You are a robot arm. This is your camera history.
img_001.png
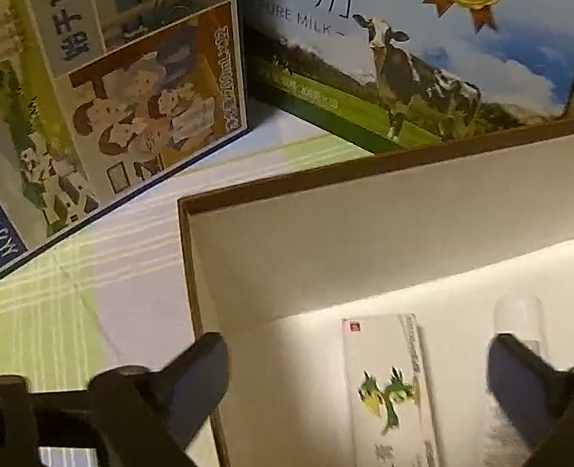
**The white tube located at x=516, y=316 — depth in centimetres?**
Approximately 31.5 centimeters

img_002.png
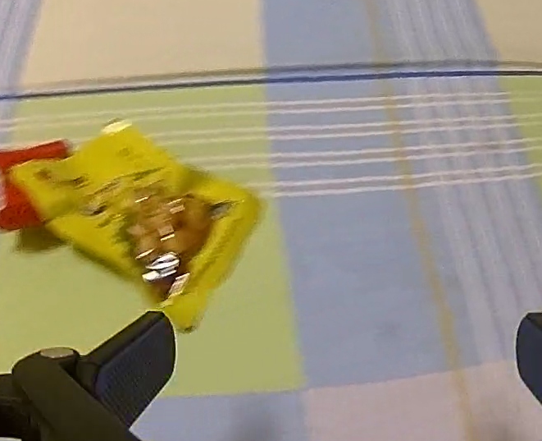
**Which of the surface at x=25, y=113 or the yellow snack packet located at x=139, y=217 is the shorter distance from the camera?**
The yellow snack packet located at x=139, y=217

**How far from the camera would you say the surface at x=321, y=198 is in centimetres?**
Approximately 31.0 centimeters

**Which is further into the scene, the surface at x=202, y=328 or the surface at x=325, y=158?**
The surface at x=325, y=158

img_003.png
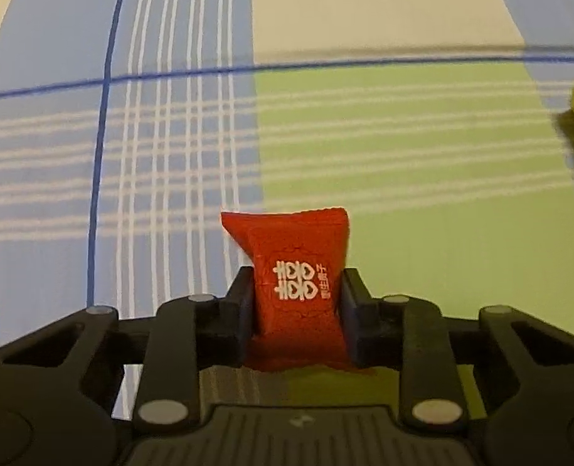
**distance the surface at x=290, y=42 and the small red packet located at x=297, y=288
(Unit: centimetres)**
Approximately 12.9 centimeters

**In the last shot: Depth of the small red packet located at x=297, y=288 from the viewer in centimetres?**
Approximately 14.3 centimeters

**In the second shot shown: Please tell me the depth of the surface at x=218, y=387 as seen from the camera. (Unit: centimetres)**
Approximately 26.4 centimeters

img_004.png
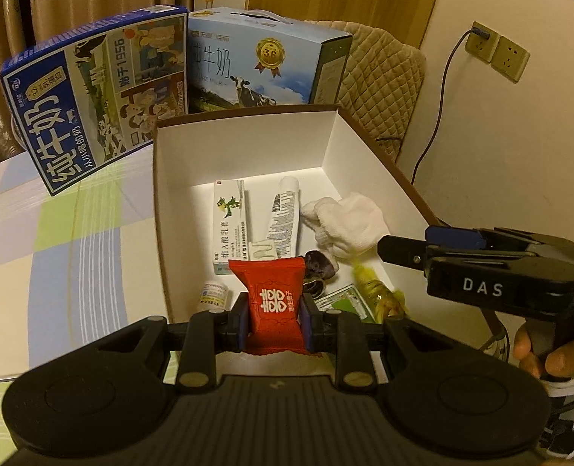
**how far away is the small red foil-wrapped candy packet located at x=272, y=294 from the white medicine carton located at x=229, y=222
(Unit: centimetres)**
Approximately 19.4 centimeters

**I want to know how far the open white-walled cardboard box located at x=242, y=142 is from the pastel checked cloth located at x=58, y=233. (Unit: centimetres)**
Approximately 29.2 centimeters

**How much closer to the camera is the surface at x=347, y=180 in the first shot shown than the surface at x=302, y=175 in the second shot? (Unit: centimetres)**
6.9 centimeters

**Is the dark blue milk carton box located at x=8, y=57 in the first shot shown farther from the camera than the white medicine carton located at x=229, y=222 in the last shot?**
No

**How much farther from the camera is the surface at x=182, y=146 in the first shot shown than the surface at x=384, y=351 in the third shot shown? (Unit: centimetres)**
28.5 centimeters

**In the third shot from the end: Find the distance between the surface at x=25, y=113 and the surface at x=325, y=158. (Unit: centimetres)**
Approximately 17.3 centimeters

